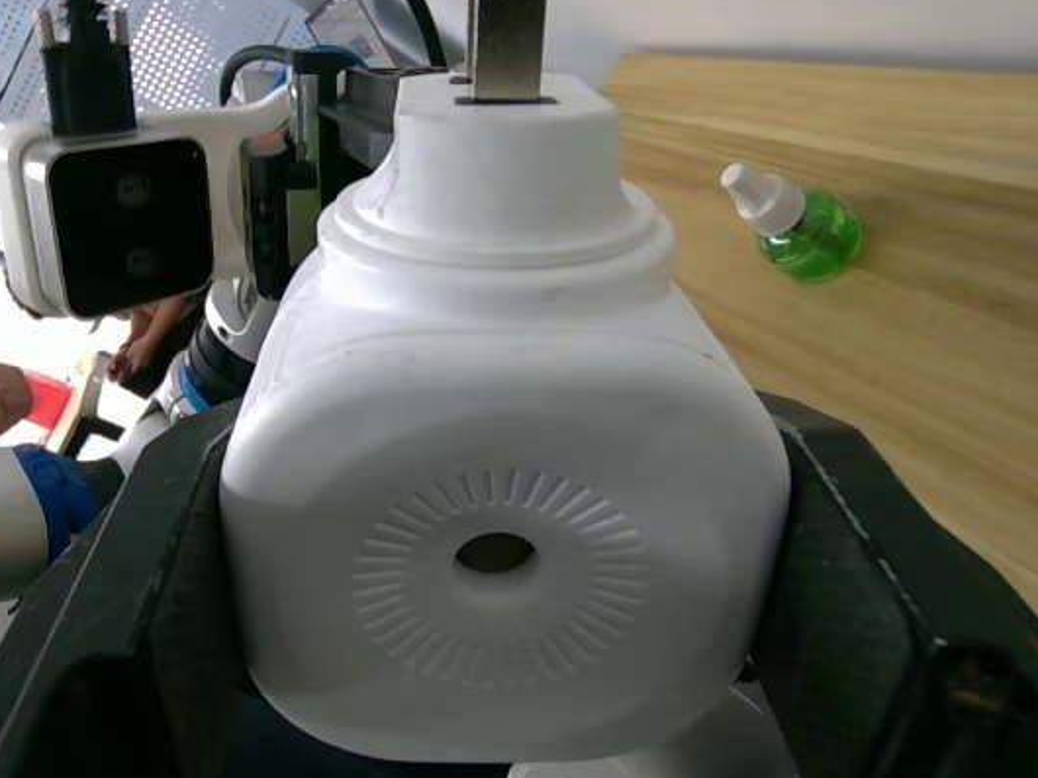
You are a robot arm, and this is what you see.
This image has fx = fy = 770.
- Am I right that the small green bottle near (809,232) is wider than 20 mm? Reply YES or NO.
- YES
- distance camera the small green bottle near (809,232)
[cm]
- Approximately 39.9 cm.
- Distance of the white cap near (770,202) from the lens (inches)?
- 15.3 in or so.
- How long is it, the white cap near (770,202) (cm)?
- Best guess, 4.5 cm.
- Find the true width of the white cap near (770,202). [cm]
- 2.6 cm wide.
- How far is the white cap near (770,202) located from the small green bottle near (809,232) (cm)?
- I'd say 3.1 cm.
